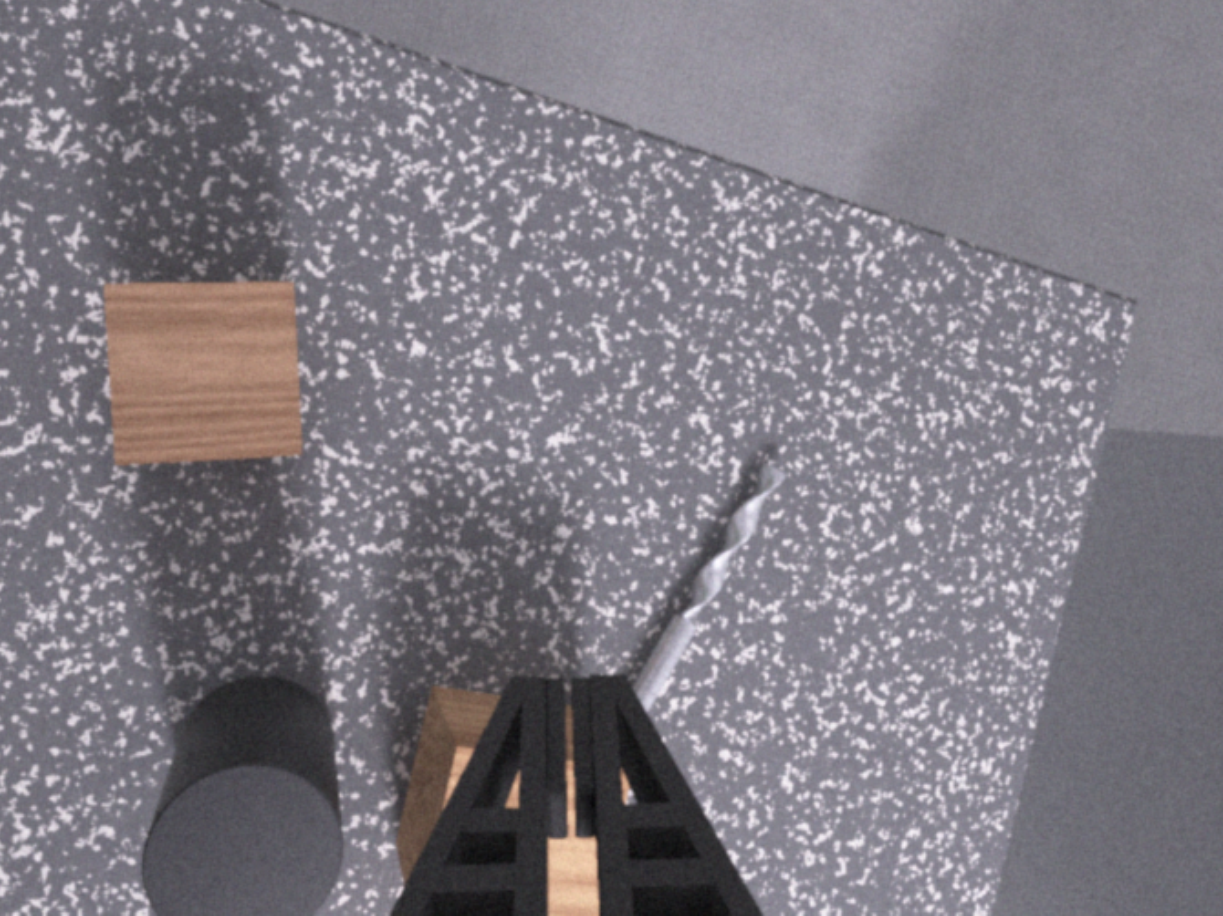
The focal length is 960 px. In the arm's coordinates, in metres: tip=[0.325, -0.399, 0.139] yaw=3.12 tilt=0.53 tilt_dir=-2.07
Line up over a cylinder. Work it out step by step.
Cylinder: pixel (249, 807)
Where the gripper would land: (433, 532)
Offset right in the image ~ -0.042 m
Offset up in the image ~ -0.040 m
Image right, in the arm's axes = (cos(yaw), sin(yaw)) = (cos(3.12), sin(3.12)) = (-1.000, 0.022)
Image up, in the arm's axes = (-sin(yaw), cos(yaw)) = (-0.022, -1.000)
Move = offset right * image right + offset up * image up = -0.042 * (-1.000, 0.022) + (-0.040) * (-0.022, -1.000) = (0.043, 0.039) m
Target = tip + move = (0.325, -0.399) + (0.043, 0.039) = (0.368, -0.360) m
Length of the move = sqrt(0.043**2 + 0.039**2) = 0.058 m
Already lined up (within 0.02 m)? 0.058 >= 0.02, so no
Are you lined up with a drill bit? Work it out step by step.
Drill bit: pixel (703, 592)
Where the gripper would land: (433, 532)
Offset right in the image ~ 0.069 m
Offset up in the image ~ -0.020 m
Image right, in the arm's axes = (cos(yaw), sin(yaw)) = (cos(3.12), sin(3.12)) = (-1.000, 0.022)
Image up, in the arm's axes = (-sin(yaw), cos(yaw)) = (-0.022, -1.000)
Move = offset right * image right + offset up * image up = 0.069 * (-1.000, 0.022) + (-0.020) * (-0.022, -1.000) = (-0.069, 0.022) m
Target = tip + move = (0.325, -0.399) + (-0.069, 0.022) = (0.256, -0.377) m
Length of the move = sqrt((-0.069)**2 + 0.022**2) = 0.072 m
Lined up (within 0.02 m)? 0.072 >= 0.02, so no
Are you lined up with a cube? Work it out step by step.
Cube: pixel (203, 371)
Where the gripper would land: (433, 532)
Offset right in the image ~ -0.049 m
Offset up in the image ~ 0.041 m
Image right, in the arm's axes = (cos(yaw), sin(yaw)) = (cos(3.12), sin(3.12)) = (-1.000, 0.022)
Image up, in the arm's axes = (-sin(yaw), cos(yaw)) = (-0.022, -1.000)
Move = offset right * image right + offset up * image up = -0.049 * (-1.000, 0.022) + 0.041 * (-0.022, -1.000) = (0.048, -0.042) m
Target = tip + move = (0.325, -0.399) + (0.048, -0.042) = (0.373, -0.441) m
Length of the move = sqrt(0.048**2 + (-0.042)**2) = 0.064 m
Lined up (within 0.02 m)? 0.064 >= 0.02, so no
